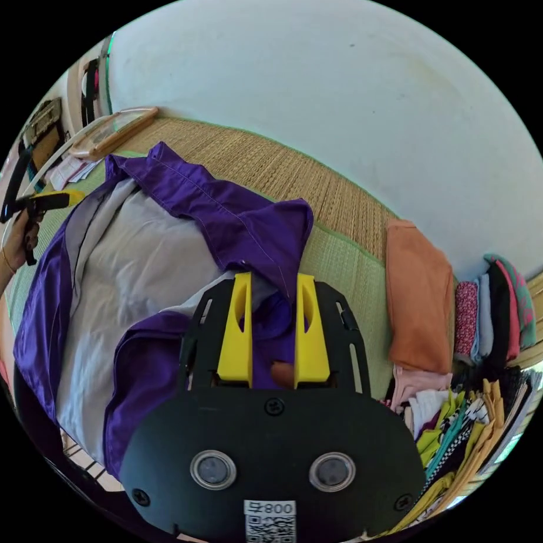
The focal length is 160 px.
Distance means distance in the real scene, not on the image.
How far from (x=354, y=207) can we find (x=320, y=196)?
118 millimetres

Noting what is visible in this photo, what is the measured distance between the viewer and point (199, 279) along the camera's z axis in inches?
10.20

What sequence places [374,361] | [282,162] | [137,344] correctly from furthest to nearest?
[282,162]
[374,361]
[137,344]

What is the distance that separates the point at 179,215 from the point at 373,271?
46.0cm

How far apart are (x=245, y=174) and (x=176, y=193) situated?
18.0 centimetres

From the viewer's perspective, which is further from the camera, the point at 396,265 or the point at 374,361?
the point at 396,265

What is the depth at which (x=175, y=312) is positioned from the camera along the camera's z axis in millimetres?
212

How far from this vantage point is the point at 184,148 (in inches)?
15.40

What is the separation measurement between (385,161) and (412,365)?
59.5 cm

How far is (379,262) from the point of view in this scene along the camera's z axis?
1.272 feet

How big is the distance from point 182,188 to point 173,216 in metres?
0.08

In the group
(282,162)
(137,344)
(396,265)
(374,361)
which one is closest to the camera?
(137,344)

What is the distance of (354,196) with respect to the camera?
47.1cm

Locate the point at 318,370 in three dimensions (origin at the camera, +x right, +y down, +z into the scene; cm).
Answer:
(1.9, 4.1, 5.9)

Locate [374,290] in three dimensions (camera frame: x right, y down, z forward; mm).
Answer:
(248, 43, 350)

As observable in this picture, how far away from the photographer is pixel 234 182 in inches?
14.58

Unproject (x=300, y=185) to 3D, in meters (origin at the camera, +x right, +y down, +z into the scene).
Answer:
(0.080, -0.240, 0.420)

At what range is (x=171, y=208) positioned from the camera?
290 millimetres

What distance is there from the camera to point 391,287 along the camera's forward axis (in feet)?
1.11

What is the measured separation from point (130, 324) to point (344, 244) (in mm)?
462

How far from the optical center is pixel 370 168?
43.8cm

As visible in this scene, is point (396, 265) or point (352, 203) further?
point (352, 203)

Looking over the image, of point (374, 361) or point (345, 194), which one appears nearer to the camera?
point (374, 361)
